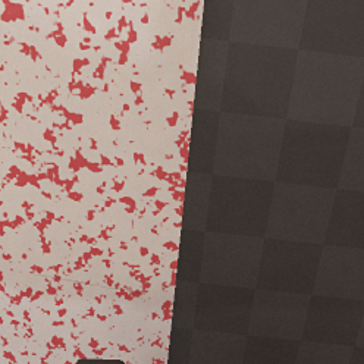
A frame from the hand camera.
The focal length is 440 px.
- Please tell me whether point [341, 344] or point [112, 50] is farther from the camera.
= point [341, 344]
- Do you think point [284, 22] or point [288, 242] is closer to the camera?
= point [284, 22]
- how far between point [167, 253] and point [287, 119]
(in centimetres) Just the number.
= 5.8
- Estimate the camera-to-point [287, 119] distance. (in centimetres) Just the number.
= 12.9
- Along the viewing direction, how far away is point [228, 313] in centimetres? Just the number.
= 15.3
